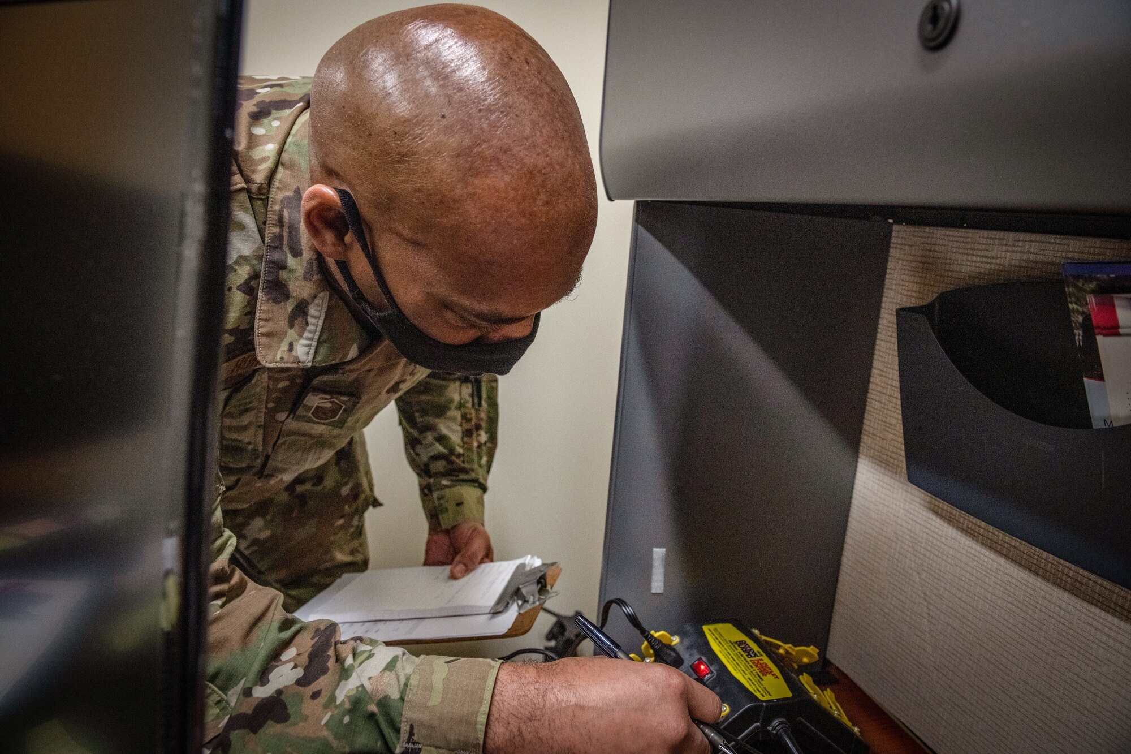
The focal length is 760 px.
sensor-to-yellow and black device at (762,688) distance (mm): 508
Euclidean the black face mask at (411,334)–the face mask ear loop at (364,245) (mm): 73
